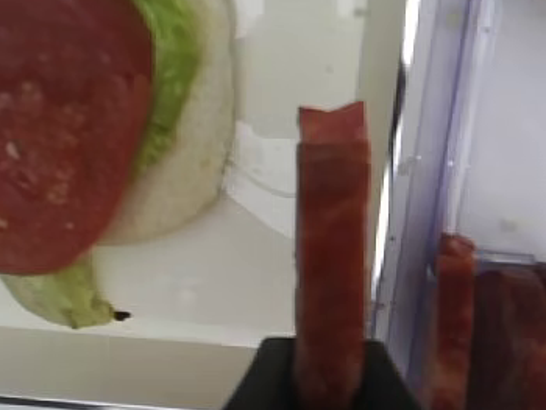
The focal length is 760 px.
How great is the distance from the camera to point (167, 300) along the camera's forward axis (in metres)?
0.239

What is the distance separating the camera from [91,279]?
23.3cm

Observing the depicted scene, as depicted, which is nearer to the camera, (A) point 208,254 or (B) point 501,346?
(B) point 501,346

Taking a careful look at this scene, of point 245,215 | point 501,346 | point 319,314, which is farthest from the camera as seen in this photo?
point 245,215

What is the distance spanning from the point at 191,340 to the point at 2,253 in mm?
67

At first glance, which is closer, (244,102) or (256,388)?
(256,388)

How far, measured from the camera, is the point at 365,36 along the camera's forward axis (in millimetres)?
209

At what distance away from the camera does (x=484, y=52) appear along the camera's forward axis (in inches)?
8.27

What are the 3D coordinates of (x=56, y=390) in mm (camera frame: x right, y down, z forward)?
(-62, 53, 227)

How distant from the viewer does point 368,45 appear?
0.688 ft

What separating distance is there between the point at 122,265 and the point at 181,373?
37 mm

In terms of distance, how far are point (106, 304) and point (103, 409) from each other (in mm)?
31

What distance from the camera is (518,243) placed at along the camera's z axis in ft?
0.751

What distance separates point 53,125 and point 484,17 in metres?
0.118

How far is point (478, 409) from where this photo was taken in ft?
0.605

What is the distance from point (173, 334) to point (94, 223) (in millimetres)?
59

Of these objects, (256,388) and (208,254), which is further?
(208,254)

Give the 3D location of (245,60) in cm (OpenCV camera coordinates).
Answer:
(-0.8, -4.0, 21.3)

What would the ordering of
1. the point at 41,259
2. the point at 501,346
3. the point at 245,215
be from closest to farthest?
the point at 501,346, the point at 41,259, the point at 245,215

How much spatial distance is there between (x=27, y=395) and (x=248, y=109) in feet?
0.338

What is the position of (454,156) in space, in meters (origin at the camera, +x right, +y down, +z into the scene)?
(0.053, -0.014, 0.221)

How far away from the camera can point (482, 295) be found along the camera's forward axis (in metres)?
0.193

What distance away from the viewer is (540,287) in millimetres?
194
